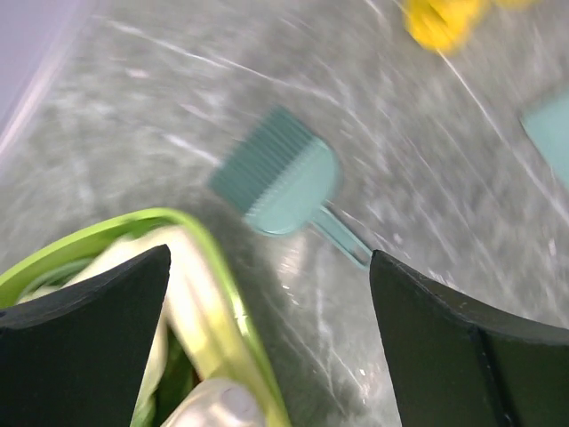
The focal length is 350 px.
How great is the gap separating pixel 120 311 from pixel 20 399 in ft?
0.116

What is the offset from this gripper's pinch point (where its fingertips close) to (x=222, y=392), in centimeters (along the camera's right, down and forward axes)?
(-3.6, 10.4, 8.9)

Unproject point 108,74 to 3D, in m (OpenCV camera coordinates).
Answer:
(-0.215, -0.174, 0.425)

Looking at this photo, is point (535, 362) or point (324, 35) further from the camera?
point (324, 35)

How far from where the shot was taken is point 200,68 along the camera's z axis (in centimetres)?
40.3

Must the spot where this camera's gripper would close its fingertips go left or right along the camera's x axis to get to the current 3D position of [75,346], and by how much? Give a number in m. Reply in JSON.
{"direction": "left", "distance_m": 0.043}

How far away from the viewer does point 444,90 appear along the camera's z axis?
13.84 inches

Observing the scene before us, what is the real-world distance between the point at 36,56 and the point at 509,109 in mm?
557

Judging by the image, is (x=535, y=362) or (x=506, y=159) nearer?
(x=535, y=362)

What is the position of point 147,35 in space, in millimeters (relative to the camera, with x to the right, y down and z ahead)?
(-165, -219, 417)

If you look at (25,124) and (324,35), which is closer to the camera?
(324,35)

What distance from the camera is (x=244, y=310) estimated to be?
303 millimetres

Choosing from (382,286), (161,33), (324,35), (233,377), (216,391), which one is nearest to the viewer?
(382,286)

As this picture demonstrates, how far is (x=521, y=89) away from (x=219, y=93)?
0.314 metres

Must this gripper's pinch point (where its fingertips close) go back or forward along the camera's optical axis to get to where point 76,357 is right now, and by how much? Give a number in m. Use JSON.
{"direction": "back", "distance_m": 0.067}

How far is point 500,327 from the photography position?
0.072 m

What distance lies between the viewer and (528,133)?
1.102ft

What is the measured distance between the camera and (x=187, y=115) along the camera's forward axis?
15.91 inches

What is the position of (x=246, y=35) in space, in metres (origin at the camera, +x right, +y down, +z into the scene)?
(-0.042, -0.205, 0.394)

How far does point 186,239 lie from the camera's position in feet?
1.019

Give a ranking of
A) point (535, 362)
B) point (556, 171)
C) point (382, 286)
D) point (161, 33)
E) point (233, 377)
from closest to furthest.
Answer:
1. point (535, 362)
2. point (382, 286)
3. point (233, 377)
4. point (556, 171)
5. point (161, 33)

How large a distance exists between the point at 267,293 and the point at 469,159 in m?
0.250

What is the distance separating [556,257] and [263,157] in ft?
1.006

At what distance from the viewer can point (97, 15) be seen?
1.414 feet

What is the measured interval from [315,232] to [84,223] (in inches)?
11.13

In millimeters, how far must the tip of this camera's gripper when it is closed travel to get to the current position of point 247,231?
239

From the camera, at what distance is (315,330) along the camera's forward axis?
0.369 metres
